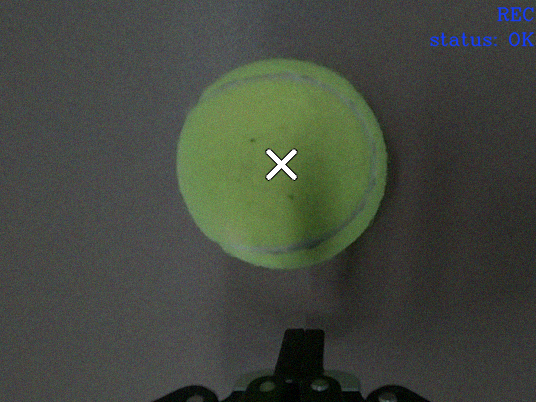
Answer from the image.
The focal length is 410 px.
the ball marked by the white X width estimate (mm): 64
